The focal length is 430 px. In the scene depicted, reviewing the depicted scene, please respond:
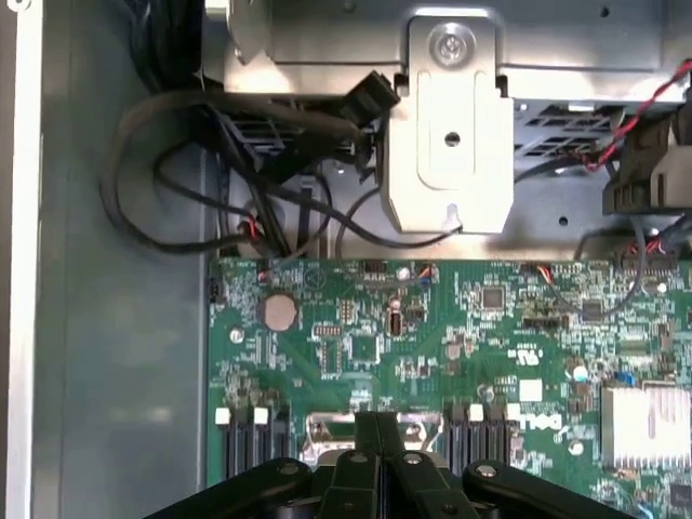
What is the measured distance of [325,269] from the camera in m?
0.245

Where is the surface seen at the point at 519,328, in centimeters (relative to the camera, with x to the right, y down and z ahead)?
(10.1, 3.7, 24.5)

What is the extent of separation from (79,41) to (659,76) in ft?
0.685

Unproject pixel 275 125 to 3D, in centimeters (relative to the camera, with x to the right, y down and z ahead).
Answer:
(-3.4, -6.7, 20.5)

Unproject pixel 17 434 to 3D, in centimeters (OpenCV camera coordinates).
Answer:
(-7.1, 3.7, 9.1)

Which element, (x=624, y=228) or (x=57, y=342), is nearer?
(x=57, y=342)

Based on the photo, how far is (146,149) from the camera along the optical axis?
0.552 feet

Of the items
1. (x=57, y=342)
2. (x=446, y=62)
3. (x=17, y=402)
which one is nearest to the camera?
(x=17, y=402)

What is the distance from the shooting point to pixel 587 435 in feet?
0.801

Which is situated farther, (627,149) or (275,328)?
(275,328)

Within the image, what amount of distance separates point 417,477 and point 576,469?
0.660 ft

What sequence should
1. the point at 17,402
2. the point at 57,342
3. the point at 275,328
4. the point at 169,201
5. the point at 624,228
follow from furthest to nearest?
the point at 624,228 → the point at 275,328 → the point at 169,201 → the point at 57,342 → the point at 17,402

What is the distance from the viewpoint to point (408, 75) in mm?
166

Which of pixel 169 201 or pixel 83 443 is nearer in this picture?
pixel 83 443

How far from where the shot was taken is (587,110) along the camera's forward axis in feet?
0.577

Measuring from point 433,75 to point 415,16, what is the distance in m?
0.025

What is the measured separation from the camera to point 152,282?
0.177 metres

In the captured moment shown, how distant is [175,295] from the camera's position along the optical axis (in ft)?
0.663

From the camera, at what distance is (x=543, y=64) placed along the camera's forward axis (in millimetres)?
167

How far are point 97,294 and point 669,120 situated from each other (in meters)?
0.229

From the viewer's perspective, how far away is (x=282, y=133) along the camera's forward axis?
0.216 m

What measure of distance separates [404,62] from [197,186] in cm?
12.7

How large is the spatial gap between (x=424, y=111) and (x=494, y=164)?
0.034m
